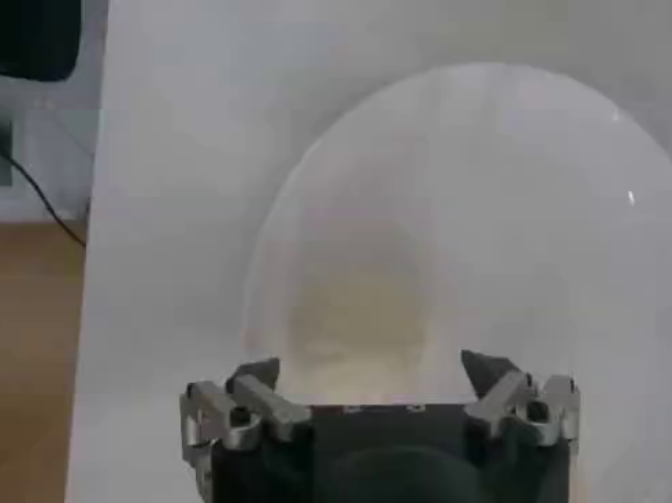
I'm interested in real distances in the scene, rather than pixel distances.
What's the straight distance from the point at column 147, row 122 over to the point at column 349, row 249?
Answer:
~13.6 cm
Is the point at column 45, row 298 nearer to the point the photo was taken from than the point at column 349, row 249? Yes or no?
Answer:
no
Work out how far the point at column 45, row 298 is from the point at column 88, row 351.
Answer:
~93.5 cm
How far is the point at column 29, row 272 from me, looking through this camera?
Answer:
~102.2 cm
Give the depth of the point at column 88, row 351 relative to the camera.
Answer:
~25.0 cm
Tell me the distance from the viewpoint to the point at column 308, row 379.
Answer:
~25.8 cm
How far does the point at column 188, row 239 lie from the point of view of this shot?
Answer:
~25.8 cm
